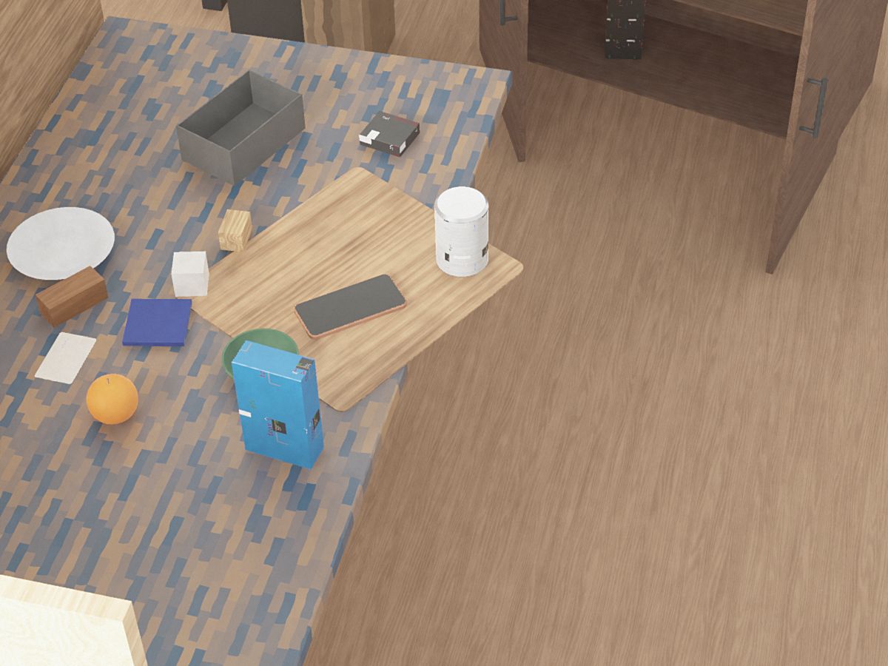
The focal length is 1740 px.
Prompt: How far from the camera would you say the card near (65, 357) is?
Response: 2.35 metres

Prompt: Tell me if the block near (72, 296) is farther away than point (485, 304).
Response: no

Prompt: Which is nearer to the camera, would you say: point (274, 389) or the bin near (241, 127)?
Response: point (274, 389)

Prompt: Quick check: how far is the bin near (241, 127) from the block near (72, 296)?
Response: 0.45 metres

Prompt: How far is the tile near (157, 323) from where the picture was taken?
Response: 2.38 metres

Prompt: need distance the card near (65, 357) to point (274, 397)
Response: 0.38 metres

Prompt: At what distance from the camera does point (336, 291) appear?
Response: 2.42 metres

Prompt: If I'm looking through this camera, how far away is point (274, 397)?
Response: 2.13 metres

